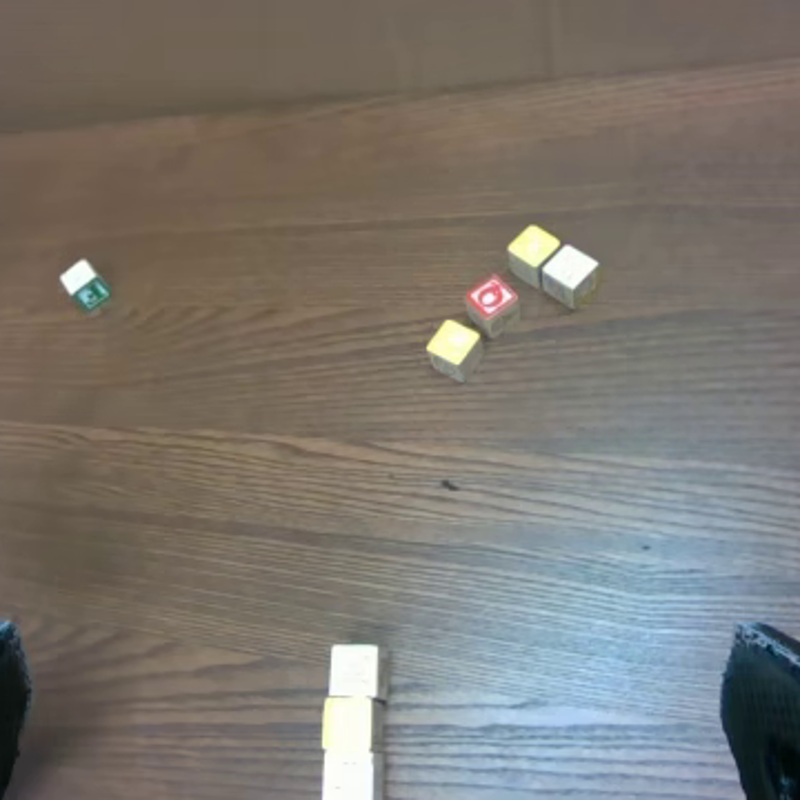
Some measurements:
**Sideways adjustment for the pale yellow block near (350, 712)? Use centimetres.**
1.5 centimetres to the left

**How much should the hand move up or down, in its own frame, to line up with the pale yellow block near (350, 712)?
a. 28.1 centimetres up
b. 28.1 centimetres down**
b.

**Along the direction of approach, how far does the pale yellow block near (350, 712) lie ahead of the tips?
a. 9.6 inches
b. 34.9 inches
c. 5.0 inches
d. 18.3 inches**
a.

